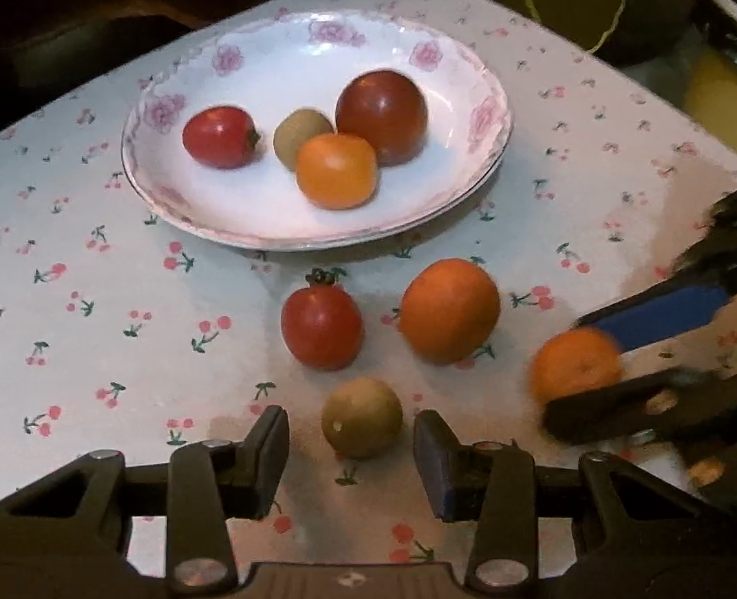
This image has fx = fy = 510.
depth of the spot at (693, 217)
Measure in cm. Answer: 22.2 cm.
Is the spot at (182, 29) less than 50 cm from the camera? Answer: Yes.
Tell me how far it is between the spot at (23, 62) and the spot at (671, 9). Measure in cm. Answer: 105.3 cm.
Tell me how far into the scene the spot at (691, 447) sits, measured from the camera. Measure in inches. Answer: 3.8 in.
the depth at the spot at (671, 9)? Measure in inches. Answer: 29.8 in.
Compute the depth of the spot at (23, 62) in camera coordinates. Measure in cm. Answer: 31.8 cm.
